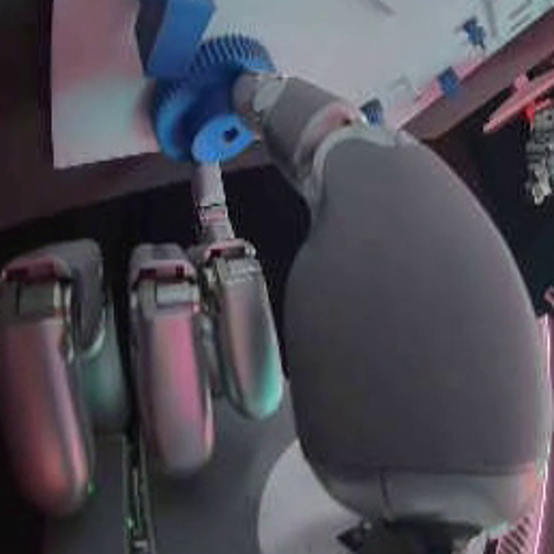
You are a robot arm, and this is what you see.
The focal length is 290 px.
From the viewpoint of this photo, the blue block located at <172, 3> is five centimetres away.
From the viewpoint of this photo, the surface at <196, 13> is five centimetres away.
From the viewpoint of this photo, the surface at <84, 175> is fourteen centimetres away.
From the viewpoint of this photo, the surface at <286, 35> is eleven centimetres away.
